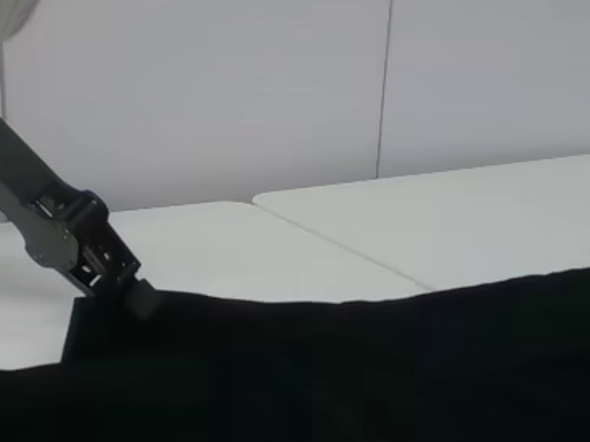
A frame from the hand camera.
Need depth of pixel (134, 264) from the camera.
About 59.0 cm.
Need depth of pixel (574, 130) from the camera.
About 118.5 cm.
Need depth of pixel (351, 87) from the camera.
About 100.9 cm.
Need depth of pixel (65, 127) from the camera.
About 86.2 cm.
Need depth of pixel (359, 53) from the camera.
About 100.1 cm.
